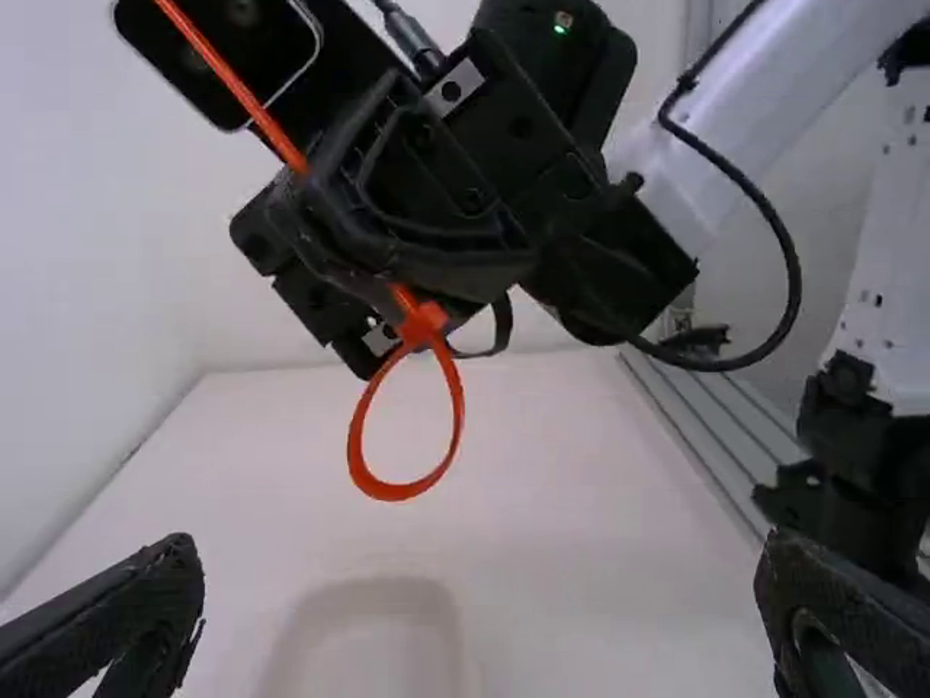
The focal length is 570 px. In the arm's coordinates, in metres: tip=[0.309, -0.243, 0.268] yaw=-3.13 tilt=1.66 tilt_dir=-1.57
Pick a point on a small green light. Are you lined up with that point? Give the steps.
Small green light: at (560, 23)
Going straight down, the gripper lands: below the image
Gap right in the image: about 0.042 m
Gap up in the image: about 0.177 m
Image right, in the arm's axes = (cos(yaw), sin(yaw)) = (cos(-3.13), sin(-3.13)) = (-1.000, -0.012)
Image up, in the arm's axes = (-sin(yaw), cos(yaw)) = (0.012, -1.000)
Move = gap right * image right + gap up * image up = 0.042 * (-1.000, -0.012) + 0.177 * (0.012, -1.000) = (-0.040, -0.178) m
Goal = tip + move = (0.309, -0.243) + (-0.040, -0.178) = (0.269, -0.421) m
Distance to move = sqrt((-0.040)^2 + (-0.178)^2) = 0.182 m
Lined up (within 0.02 m)? 0.182 >= 0.02, so no
